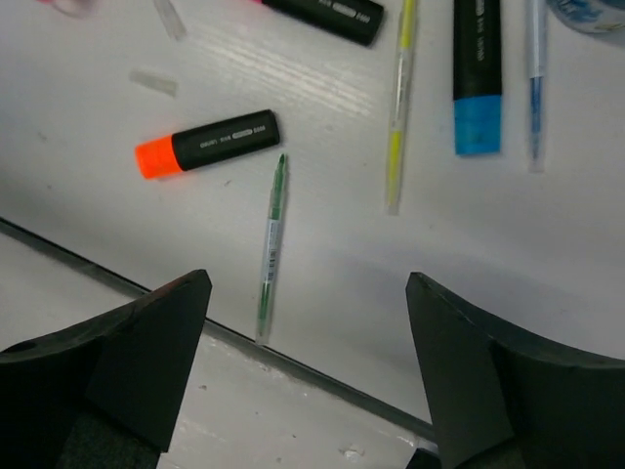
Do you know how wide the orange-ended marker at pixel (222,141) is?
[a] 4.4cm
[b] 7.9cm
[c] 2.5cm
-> c
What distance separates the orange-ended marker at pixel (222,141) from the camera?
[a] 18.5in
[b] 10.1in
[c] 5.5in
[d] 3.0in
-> b
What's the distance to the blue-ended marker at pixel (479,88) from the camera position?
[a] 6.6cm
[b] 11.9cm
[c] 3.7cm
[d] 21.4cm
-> d
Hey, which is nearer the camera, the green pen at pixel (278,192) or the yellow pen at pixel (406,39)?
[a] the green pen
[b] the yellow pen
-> b
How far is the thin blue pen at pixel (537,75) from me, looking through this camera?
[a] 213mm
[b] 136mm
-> a
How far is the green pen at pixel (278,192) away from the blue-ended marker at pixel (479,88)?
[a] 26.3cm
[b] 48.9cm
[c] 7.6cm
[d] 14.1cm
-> d
